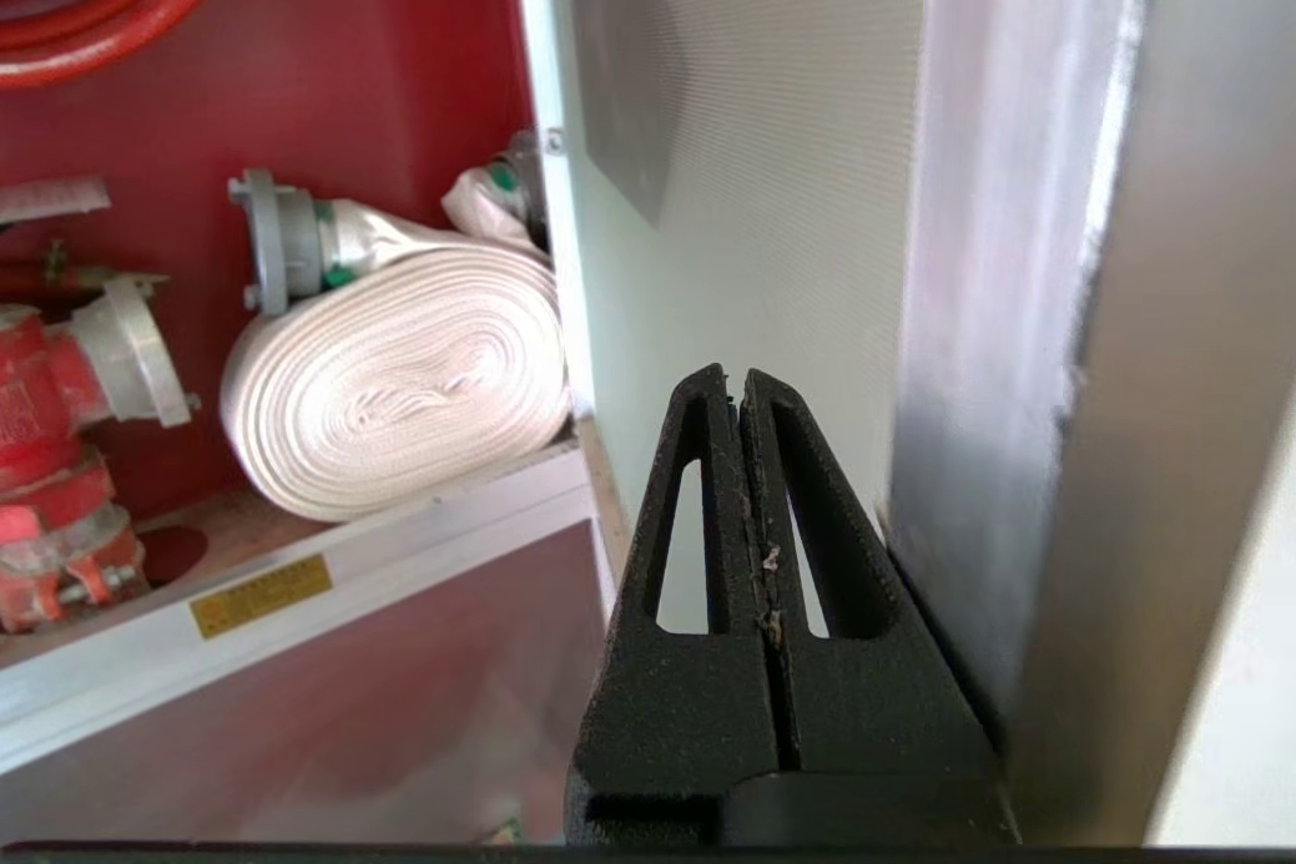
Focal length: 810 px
(1) Would a 10 centimeters slot accommodate the hose @ 394,388 widthwise?
(a) Yes
(b) No
Solution: b
(2) how long the hose @ 394,388 is?
(a) 48.8 centimeters
(b) 14.7 centimeters
(c) 26.8 centimeters
Solution: c
